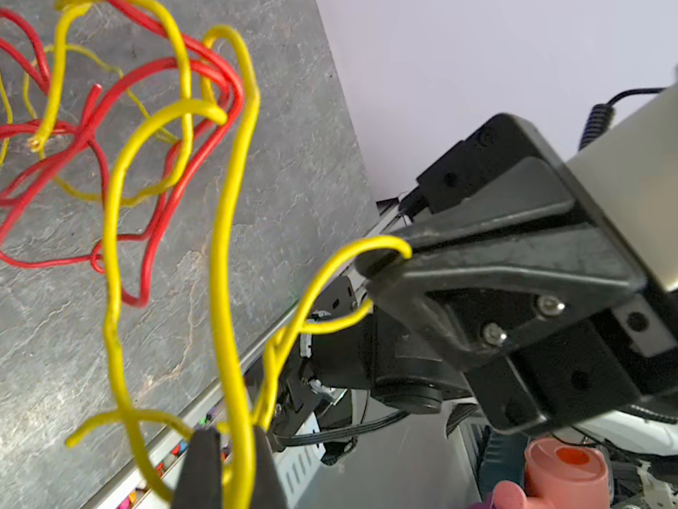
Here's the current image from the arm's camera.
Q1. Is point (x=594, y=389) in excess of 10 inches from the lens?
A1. No.

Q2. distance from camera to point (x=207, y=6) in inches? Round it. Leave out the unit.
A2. 16

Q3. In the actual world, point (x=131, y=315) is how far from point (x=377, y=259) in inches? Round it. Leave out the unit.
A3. 9

